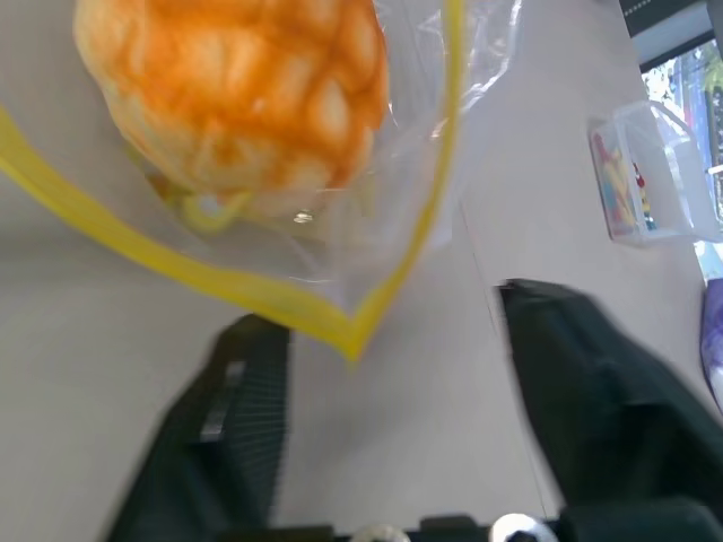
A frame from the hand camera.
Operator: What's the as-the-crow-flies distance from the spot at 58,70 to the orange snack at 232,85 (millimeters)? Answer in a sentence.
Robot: It's about 43 millimetres.
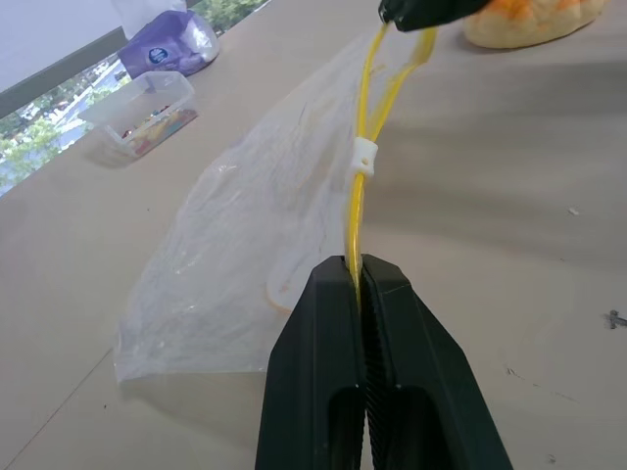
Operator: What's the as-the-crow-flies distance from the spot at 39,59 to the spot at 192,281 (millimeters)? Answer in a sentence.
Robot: It's about 571 millimetres.
